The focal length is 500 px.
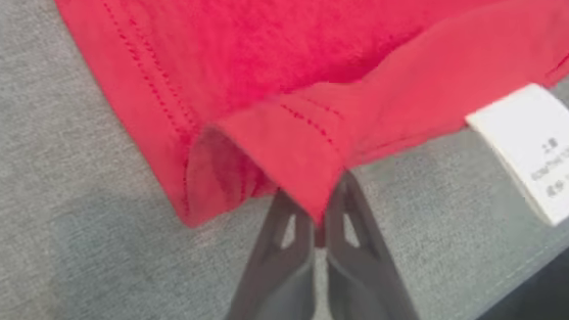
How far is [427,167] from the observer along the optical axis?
0.187m

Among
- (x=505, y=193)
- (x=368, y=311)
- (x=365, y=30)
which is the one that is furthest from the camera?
(x=505, y=193)

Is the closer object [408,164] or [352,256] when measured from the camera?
[352,256]

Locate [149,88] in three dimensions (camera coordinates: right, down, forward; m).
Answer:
(-0.039, -0.021, 0.152)

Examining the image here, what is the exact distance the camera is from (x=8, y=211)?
14.2 cm

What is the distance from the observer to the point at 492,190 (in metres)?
0.201

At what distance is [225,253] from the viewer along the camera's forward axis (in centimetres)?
16.2

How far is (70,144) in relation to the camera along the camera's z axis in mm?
147

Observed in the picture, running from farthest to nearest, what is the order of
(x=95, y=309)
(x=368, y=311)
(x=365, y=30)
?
(x=365, y=30) > (x=95, y=309) > (x=368, y=311)

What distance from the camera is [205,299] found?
0.161 meters

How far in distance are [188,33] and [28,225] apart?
69 mm

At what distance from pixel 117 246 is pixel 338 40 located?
3.70 inches

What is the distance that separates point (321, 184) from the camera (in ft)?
0.323

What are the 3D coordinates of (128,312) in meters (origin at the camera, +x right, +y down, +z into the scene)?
(-0.044, 0.043, 0.154)

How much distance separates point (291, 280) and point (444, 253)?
0.435ft

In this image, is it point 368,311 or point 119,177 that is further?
point 119,177

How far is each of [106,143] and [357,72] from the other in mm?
83

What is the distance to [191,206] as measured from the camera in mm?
154

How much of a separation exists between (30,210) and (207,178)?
0.048 metres

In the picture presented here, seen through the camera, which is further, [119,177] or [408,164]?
[408,164]

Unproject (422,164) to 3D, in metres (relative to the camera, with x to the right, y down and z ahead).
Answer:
(0.051, 0.002, 0.186)

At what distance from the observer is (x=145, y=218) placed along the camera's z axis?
154mm

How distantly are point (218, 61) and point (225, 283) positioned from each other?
0.069m
